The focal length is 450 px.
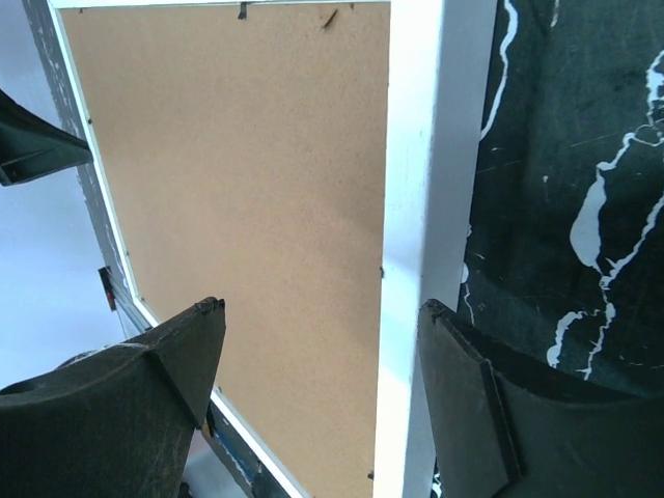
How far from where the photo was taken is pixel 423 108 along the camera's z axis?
0.128 meters

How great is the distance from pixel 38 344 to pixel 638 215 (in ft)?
3.015

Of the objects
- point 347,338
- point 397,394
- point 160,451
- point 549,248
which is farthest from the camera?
point 347,338

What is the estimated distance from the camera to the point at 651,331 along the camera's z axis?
122mm

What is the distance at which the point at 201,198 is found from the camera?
0.979ft

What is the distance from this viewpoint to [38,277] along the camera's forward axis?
2.477 feet

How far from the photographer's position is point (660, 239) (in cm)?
11.4

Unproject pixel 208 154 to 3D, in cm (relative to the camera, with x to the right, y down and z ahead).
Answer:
(-7.4, -5.6, 27.0)

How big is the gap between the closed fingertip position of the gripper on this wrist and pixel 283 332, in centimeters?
12.6

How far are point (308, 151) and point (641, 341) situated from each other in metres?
0.136

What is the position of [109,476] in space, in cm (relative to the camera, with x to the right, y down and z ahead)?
(-3.7, 3.8, 7.4)

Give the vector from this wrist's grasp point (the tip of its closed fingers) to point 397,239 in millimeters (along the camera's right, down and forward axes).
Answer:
(27, -23, 5)

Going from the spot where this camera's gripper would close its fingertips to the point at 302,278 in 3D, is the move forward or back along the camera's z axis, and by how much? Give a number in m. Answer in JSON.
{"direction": "forward", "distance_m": 0.081}

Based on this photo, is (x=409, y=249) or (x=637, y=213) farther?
(x=409, y=249)

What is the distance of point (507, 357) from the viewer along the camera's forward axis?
0.091 metres

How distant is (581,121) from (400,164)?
0.051 metres

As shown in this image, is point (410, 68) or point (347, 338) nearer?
point (410, 68)

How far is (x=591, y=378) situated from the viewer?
141 millimetres

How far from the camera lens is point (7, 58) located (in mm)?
630

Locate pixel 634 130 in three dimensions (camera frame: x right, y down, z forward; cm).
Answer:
(7.6, -3.0, 11.0)

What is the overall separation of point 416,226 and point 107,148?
391mm

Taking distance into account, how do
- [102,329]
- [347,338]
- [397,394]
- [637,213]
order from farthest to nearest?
1. [102,329]
2. [347,338]
3. [397,394]
4. [637,213]

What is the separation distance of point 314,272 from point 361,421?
8.2cm

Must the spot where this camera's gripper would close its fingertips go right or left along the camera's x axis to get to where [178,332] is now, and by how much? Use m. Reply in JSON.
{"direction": "left", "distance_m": 0.032}

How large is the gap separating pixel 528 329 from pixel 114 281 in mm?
768

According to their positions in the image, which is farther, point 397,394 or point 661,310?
point 397,394

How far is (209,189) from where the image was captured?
0.286m
